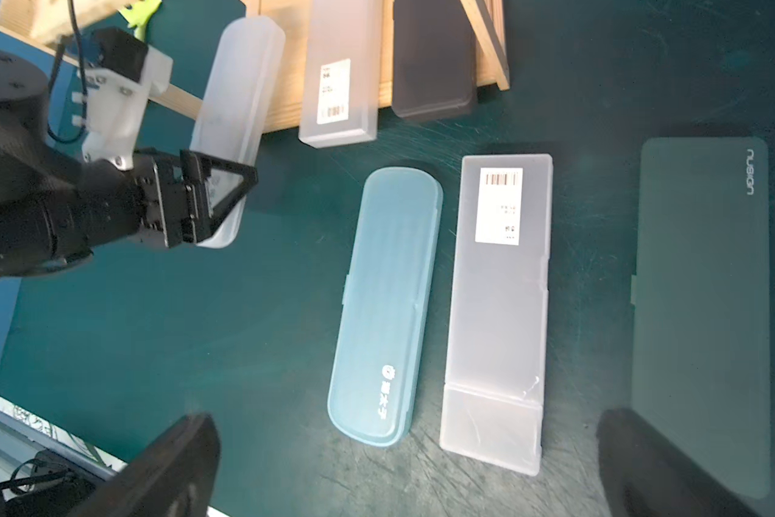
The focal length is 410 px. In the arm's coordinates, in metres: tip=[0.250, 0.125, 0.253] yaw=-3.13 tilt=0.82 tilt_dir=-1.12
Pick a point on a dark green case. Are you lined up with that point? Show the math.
Dark green case: pixel (700, 280)
Spot straight below the gripper: (531, 367)
Offset right in the picture ≈ 0.108 m
Offset up in the picture ≈ 0.053 m
Picture right, in the arm's axes = (cos(yaw), sin(yaw)) = (cos(-3.13), sin(-3.13)) = (-1.000, -0.012)
Picture up, in the arm's axes = (-sin(yaw), cos(yaw)) = (0.012, -1.000)
Move = offset right × picture right + offset up × picture up = 0.108 × (-1.000, -0.012) + 0.053 × (0.012, -1.000) = (-0.107, -0.054) m
Target = tip + move = (0.250, 0.125) + (-0.107, -0.054) = (0.143, 0.071) m
Length of the move = √((-0.107)² + (-0.054)²) = 0.120 m
Lined up (within 0.02 m)? 0.120 ≥ 0.02, so no
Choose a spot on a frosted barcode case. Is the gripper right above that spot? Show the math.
Frosted barcode case: pixel (343, 57)
Spot straight below the gripper: (531, 367)
Offset right in the picture ≈ -0.147 m
Offset up in the picture ≈ 0.255 m
Picture right, in the arm's axes = (cos(yaw), sin(yaw)) = (cos(-3.13), sin(-3.13)) = (-1.000, -0.012)
Picture up, in the arm's axes = (-sin(yaw), cos(yaw)) = (0.012, -1.000)
Move = offset right × picture right + offset up × picture up = -0.147 × (-1.000, -0.012) + 0.255 × (0.012, -1.000) = (0.150, -0.253) m
Target = tip + move = (0.250, 0.125) + (0.150, -0.253) = (0.400, -0.128) m
Length of the move = √(0.150² + (-0.253)²) = 0.294 m
Lined up (within 0.02 m)? 0.294 ≥ 0.02, so no
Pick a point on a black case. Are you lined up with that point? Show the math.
Black case: pixel (432, 28)
Spot straight below the gripper: (531, 367)
Offset right in the picture ≈ -0.059 m
Offset up in the picture ≈ 0.258 m
Picture right, in the arm's axes = (cos(yaw), sin(yaw)) = (cos(-3.13), sin(-3.13)) = (-1.000, -0.012)
Picture up, in the arm's axes = (-sin(yaw), cos(yaw)) = (0.012, -1.000)
Move = offset right × picture right + offset up × picture up = -0.059 × (-1.000, -0.012) + 0.258 × (0.012, -1.000) = (0.062, -0.257) m
Target = tip + move = (0.250, 0.125) + (0.062, -0.257) = (0.312, -0.132) m
Length of the move = √(0.062² + (-0.257)²) = 0.264 m
Lined up (within 0.02 m)? 0.264 ≥ 0.02, so no
